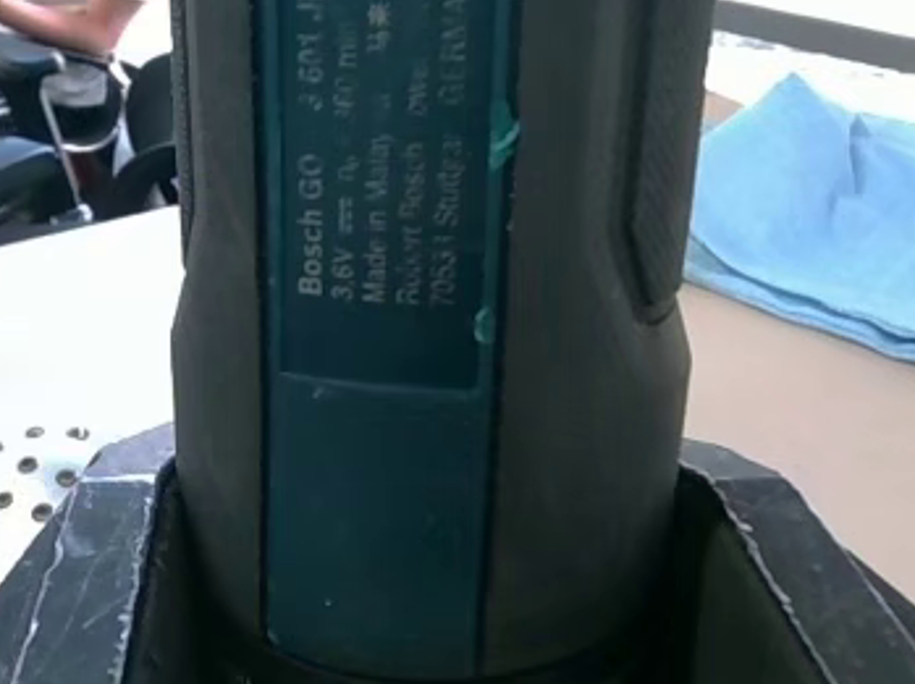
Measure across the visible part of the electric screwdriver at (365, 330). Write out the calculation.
True span ≈ 3.3 cm
Endpoints: (174, 330), (682, 330)
Span in the image = 682 - 174 = 508 px
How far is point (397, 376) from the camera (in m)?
0.062
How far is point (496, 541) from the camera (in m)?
0.065
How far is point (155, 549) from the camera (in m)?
0.070
